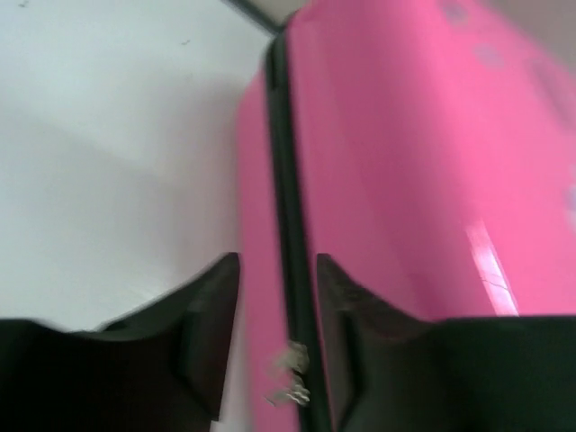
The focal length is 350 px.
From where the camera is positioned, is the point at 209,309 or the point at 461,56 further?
the point at 461,56

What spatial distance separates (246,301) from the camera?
299 millimetres

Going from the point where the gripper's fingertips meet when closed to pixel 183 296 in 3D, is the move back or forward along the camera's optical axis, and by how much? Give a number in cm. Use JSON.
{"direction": "back", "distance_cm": 5.4}

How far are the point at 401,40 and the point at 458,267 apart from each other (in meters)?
0.128

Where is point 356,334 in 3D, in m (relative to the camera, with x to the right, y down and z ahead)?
(0.013, 0.022, 0.067)

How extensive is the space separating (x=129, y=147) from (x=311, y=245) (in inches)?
8.04

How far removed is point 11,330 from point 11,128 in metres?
0.316

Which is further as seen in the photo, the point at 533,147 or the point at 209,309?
the point at 533,147

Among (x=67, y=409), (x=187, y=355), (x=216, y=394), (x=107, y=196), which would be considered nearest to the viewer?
(x=67, y=409)

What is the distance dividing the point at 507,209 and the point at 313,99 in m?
0.136

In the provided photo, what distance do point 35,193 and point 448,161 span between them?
28.8 cm

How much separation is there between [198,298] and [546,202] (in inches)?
8.28

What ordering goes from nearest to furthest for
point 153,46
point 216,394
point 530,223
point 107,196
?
point 216,394 → point 530,223 → point 107,196 → point 153,46

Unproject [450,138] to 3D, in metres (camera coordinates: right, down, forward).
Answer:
(0.082, -0.042, 0.179)

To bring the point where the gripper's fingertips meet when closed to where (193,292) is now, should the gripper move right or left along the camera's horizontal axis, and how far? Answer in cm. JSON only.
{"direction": "left", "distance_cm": 2.2}

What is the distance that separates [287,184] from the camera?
24.2 centimetres

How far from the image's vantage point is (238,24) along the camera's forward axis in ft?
1.503

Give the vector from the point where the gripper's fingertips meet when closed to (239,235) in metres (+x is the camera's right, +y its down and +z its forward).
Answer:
(-0.044, -0.002, 0.198)

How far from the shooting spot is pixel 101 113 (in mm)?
315

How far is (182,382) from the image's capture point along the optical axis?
0.071 meters

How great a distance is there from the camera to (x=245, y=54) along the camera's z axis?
445 mm

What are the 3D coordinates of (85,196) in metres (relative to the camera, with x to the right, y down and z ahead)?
(-0.167, -0.020, 0.285)

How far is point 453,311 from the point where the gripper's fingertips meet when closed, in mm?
81

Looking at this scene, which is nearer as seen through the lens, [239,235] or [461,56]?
[461,56]

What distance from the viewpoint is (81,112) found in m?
0.305

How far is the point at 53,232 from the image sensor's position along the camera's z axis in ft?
0.864

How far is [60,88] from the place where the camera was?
0.302m
